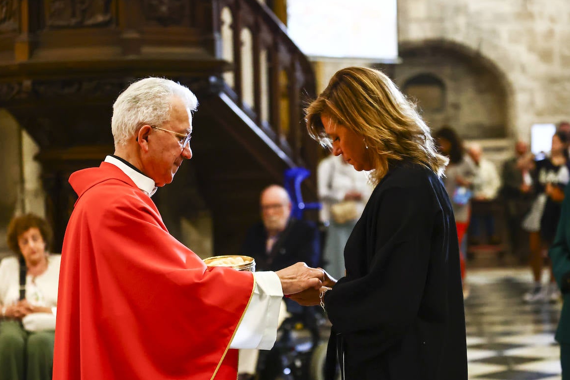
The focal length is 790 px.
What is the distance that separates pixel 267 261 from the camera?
535cm

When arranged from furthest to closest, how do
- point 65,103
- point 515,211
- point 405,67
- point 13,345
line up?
point 405,67 > point 515,211 > point 65,103 > point 13,345

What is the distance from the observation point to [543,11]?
14522 mm

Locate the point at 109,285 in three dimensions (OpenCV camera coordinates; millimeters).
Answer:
(-513, 279, 2304)

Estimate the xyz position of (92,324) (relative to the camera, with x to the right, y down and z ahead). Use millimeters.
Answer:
(-561, 392, 2308)

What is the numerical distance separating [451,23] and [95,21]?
35.1ft

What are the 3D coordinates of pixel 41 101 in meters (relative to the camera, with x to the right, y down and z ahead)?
(-1.58, -0.58, 5.11)

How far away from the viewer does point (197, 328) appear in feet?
7.68

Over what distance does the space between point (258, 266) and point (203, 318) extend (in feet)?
9.79

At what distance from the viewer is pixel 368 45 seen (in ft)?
33.9

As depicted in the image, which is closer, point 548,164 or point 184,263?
point 184,263

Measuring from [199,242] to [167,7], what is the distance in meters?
2.56

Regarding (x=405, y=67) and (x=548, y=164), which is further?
(x=405, y=67)

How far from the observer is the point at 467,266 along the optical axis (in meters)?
12.1

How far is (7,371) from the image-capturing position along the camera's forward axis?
4.27m

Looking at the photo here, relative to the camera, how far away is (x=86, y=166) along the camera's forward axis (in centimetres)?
561

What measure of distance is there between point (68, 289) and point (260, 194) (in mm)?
4282

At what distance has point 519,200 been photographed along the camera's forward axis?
475 inches

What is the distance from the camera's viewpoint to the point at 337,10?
33.7ft

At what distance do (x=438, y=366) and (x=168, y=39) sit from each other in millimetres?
3458

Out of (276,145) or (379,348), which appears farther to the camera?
(276,145)

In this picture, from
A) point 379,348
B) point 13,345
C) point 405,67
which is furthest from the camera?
point 405,67

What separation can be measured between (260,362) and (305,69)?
3.23 meters
